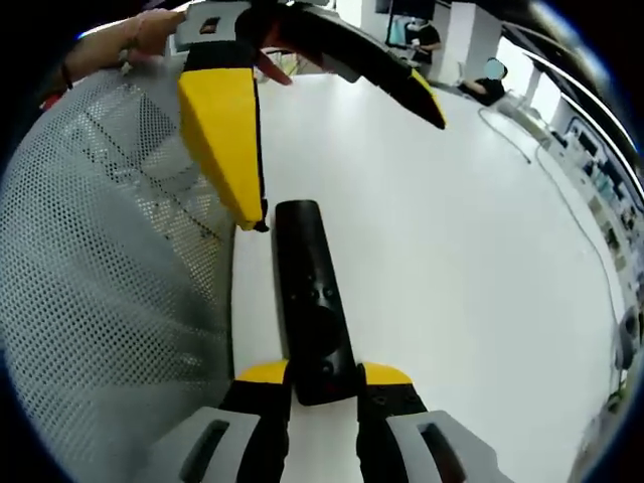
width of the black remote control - 3.7 centimeters
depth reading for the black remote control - 10.9 centimeters
